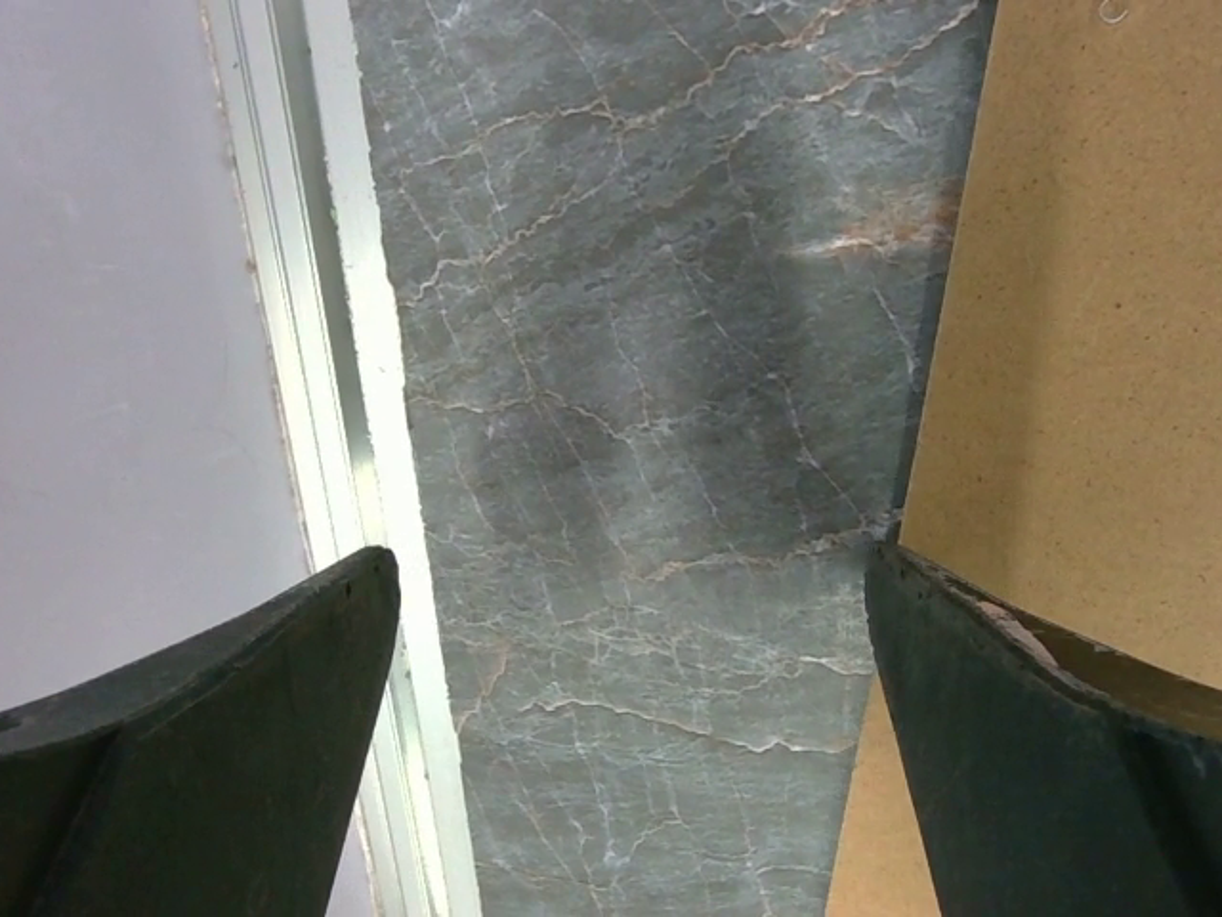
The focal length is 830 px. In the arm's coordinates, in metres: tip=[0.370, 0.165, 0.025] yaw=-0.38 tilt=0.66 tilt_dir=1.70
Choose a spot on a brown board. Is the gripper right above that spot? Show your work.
Brown board: pixel (1179, 469)
Where the gripper would land: (665, 527)
Gap right in the image ≈ 0.085 m
Gap up in the image ≈ 0.023 m
Image right, in the arm's axes = (cos(yaw), sin(yaw)) = (cos(-0.38), sin(-0.38)) = (0.929, -0.371)
Image up, in the arm's axes = (-sin(yaw), cos(yaw)) = (0.371, 0.929)
Move = gap right × image right + gap up × image up = 0.085 × (0.929, -0.371) + 0.023 × (0.371, 0.929) = (0.087, -0.010) m
Target = tip + move = (0.370, 0.165) + (0.087, -0.010) = (0.457, 0.155) m
Length of the move = √(0.087² + (-0.010)²) = 0.088 m
Lined up (within 0.02 m)? 0.088 ≥ 0.02, so no
